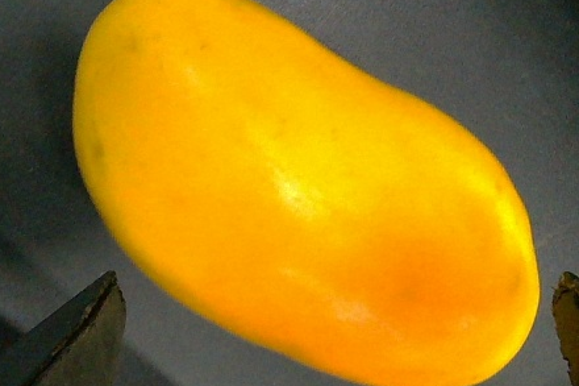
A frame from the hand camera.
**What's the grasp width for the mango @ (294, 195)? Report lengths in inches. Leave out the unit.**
2.1

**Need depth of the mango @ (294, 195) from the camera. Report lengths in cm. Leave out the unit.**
8.3

